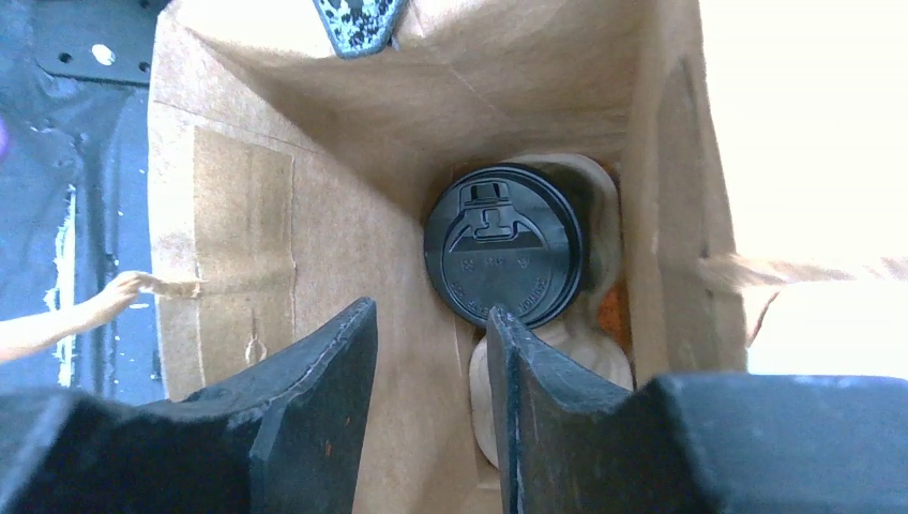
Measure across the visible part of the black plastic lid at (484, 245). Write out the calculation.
Actual size: about 7.9 cm
Opposite edges: (424, 245), (584, 245)
Size in pixels = 584 - 424 = 160 px
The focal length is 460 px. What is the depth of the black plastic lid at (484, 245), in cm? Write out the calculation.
Depth = focal length * actual size / size in pixels = 460 * 7.9 / 160 = 22.7 cm
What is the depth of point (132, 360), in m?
0.279
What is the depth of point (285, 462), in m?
0.072
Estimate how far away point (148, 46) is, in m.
0.285
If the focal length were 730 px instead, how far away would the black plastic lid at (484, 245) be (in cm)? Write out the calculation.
Depth = focal length * actual size / size in pixels = 730 * 7.9 / 160 = 36.0 cm
